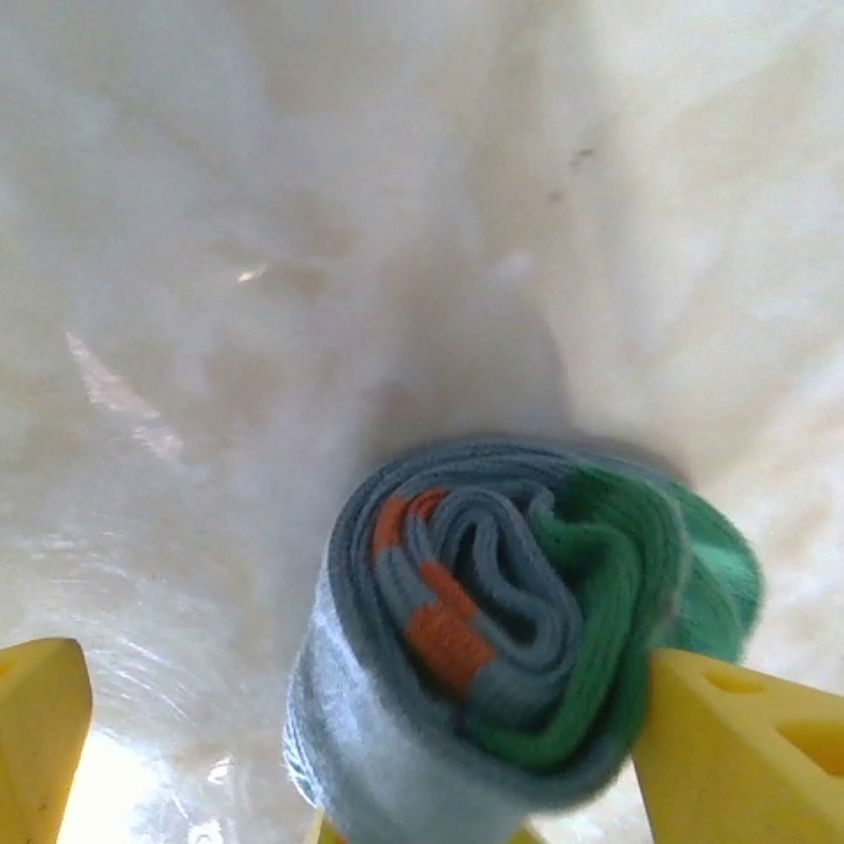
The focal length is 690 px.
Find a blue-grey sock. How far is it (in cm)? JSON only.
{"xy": [487, 616], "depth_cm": 10.0}
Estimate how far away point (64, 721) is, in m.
0.087
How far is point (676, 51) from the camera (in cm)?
9.1
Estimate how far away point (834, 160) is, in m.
0.108
